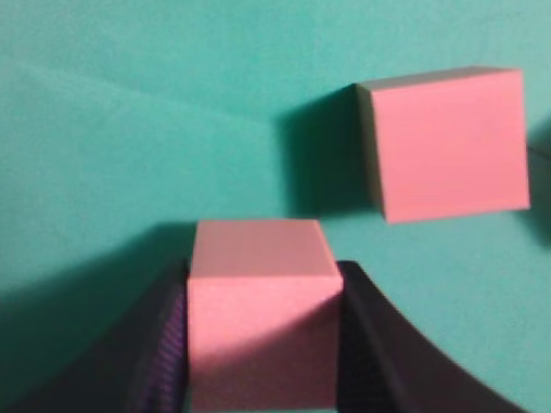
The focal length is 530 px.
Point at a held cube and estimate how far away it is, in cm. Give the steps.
Position in the image: (261, 317)
Edge pixels: (188, 316), (339, 314)
Span in the image = sqrt((339 - 188)**2 + (316 - 314)**2) = 151 px
Physical span ~ 2.9 cm
Distance = focal length * physical span / span in the image = 530 * 2.9 / 151 = 10.2 cm
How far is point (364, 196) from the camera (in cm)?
14.8
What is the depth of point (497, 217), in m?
0.147
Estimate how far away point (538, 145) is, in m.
0.141
